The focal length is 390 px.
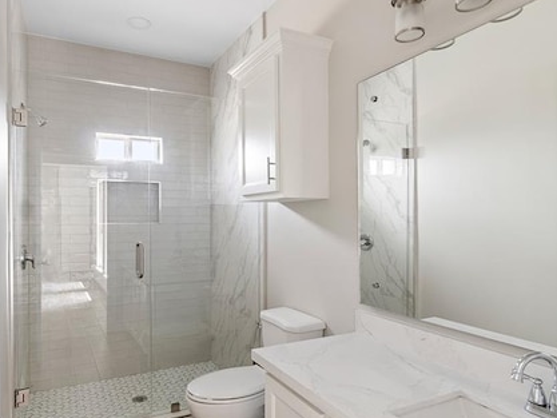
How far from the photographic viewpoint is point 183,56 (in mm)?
3270

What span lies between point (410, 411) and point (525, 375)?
313 millimetres

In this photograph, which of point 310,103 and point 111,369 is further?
point 111,369

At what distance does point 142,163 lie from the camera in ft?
9.47

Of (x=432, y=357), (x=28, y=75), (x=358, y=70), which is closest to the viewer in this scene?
(x=432, y=357)

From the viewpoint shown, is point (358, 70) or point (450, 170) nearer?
point (450, 170)

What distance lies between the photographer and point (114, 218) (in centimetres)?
282

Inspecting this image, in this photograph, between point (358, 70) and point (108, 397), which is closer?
point (358, 70)

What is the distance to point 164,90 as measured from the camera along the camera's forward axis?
10.8 ft

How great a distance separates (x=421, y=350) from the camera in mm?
1509

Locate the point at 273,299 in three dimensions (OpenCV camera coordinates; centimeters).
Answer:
(-4, 60, 256)

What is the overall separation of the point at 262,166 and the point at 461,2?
1.09 meters

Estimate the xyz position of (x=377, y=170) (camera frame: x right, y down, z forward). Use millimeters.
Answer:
(423, -167, 1759)

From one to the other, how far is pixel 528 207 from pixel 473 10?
2.24 ft

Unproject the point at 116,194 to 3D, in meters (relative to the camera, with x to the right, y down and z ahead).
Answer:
(-1.20, -0.11, 2.81)

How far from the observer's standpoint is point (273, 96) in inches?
76.8

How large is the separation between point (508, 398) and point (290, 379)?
65cm

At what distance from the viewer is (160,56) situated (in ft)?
10.7

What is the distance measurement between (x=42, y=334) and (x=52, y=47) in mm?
2114

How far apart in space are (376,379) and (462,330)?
14.0 inches

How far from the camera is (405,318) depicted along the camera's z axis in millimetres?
1611

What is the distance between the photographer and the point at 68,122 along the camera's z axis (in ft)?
8.74

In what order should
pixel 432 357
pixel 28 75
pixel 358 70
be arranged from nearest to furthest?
pixel 432 357
pixel 358 70
pixel 28 75
